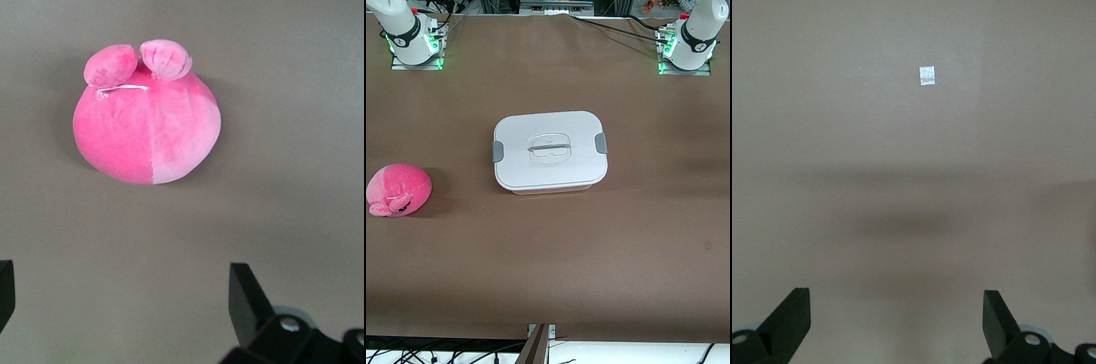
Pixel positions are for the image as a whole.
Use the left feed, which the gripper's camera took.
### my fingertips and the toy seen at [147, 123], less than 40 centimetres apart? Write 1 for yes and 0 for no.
1

